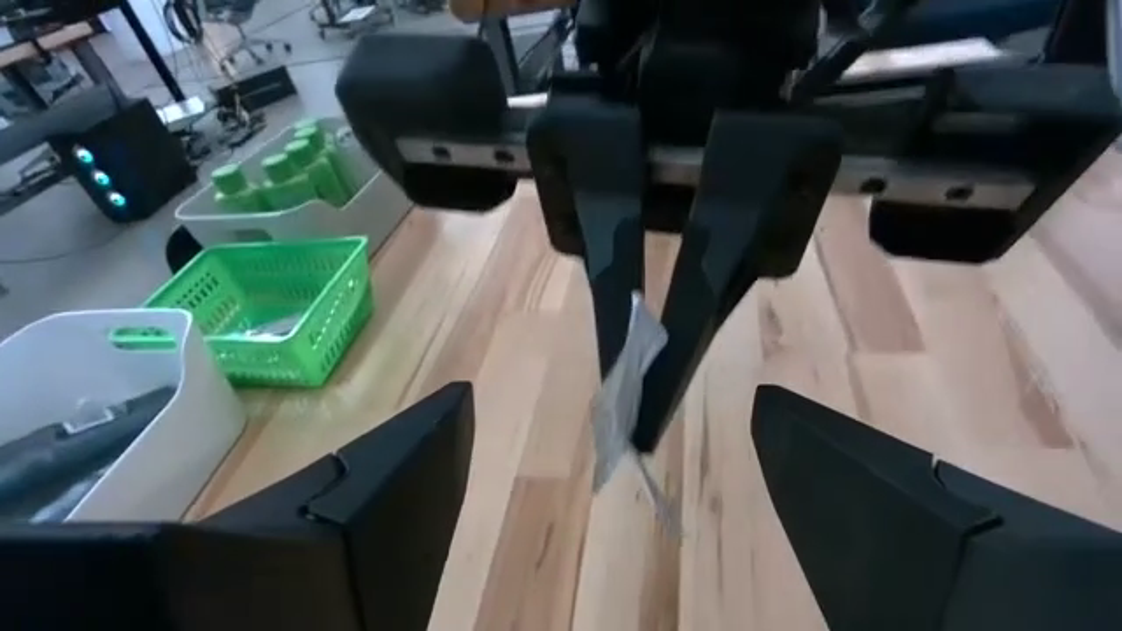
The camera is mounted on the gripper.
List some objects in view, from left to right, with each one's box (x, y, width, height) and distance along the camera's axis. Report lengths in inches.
- white plastic bin: [0, 308, 245, 213], 14.2 in
- black computer tower: [49, 100, 147, 123], 118.6 in
- green plastic basket: [146, 237, 227, 150], 18.5 in
- green bottle: [210, 165, 58, 47], 18.4 in
- green bottle: [261, 154, 56, 56], 18.3 in
- green bottle: [286, 140, 65, 69], 19.1 in

